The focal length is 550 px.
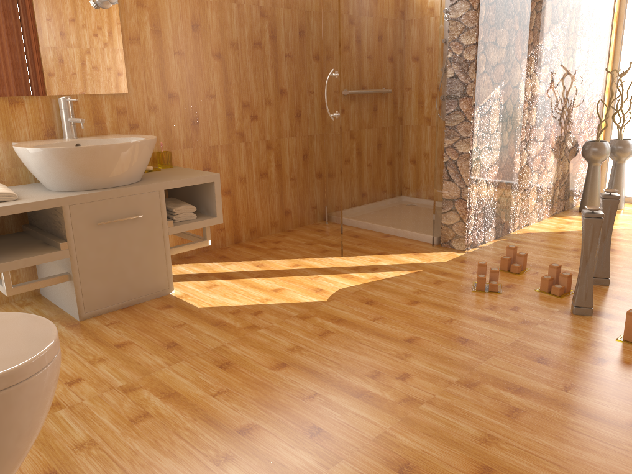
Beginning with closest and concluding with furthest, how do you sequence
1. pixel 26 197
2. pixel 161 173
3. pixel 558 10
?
pixel 26 197, pixel 161 173, pixel 558 10

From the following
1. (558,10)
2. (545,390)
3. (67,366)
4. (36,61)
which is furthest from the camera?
(558,10)

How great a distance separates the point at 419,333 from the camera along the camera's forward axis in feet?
7.49

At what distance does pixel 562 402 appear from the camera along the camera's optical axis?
1.78 meters

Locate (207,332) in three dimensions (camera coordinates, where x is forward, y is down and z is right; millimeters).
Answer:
(2351, 406, -464)

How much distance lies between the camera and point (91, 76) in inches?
111

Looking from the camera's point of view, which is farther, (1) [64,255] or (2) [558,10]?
(2) [558,10]

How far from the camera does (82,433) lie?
168 cm

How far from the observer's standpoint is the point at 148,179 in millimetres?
2732

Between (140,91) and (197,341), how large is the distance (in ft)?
4.98

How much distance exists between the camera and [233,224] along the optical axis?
3613 millimetres

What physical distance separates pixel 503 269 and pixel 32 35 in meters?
2.65

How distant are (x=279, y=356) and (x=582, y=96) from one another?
3.29 metres

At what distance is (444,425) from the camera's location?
5.48ft

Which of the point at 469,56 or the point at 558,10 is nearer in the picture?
the point at 469,56

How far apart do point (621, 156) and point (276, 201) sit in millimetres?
2661

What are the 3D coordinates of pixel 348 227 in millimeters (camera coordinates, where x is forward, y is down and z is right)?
(3992, -67, 238)

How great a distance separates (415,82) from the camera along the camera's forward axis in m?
4.51

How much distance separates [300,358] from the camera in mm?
2100

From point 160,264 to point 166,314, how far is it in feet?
0.98

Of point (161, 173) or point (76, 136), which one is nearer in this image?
point (76, 136)

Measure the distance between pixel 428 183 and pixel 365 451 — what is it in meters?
3.33

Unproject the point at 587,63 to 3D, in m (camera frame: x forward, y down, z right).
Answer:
(4.07, -1.28, 2.01)
